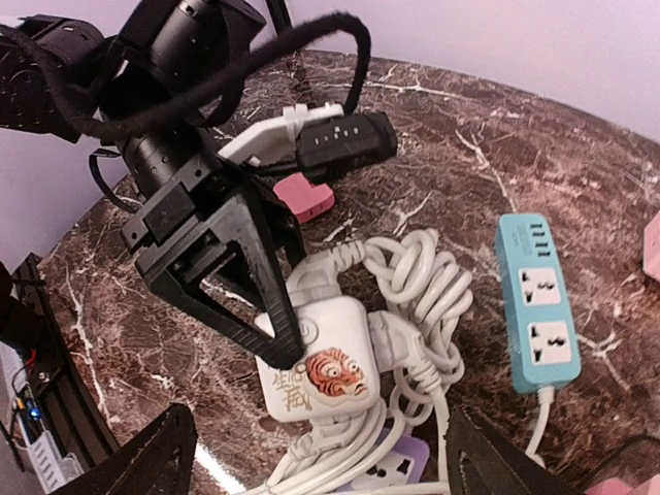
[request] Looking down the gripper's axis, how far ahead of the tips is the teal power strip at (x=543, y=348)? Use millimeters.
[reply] The teal power strip is 104 mm ahead.
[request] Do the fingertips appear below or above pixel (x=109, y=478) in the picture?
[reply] The fingertips appear above pixel (x=109, y=478) in the picture.
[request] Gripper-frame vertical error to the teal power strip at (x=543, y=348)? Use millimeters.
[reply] Move the gripper 73 mm down.
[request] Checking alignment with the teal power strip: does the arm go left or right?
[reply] Right, I think.
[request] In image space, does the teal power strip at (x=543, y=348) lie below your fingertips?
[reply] No.
